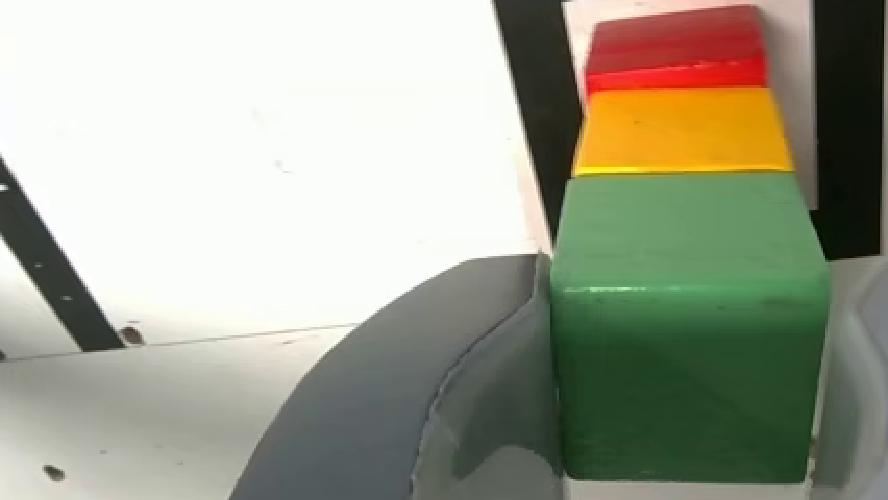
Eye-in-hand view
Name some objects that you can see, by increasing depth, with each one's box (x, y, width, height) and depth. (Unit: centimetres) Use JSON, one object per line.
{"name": "yellow block", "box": [573, 88, 221, 89], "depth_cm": 15.6}
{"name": "red block", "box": [584, 6, 183, 90], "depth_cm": 18.3}

